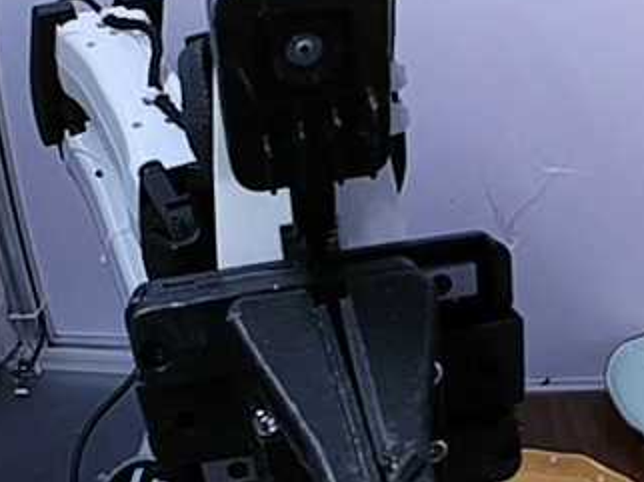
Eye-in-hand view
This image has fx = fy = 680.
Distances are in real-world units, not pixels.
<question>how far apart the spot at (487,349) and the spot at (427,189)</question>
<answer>46.0 centimetres</answer>
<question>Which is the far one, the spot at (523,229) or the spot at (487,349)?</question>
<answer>the spot at (523,229)</answer>
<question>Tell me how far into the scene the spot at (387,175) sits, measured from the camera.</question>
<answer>18.0 centimetres</answer>
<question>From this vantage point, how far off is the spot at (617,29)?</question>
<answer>53.7 centimetres</answer>
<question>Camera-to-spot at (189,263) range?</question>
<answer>27.7 centimetres</answer>
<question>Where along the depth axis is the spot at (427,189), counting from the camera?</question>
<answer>62.3 centimetres</answer>
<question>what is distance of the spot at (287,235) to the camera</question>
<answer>17.7 centimetres</answer>
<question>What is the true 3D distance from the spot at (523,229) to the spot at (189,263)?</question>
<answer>43.3 centimetres</answer>
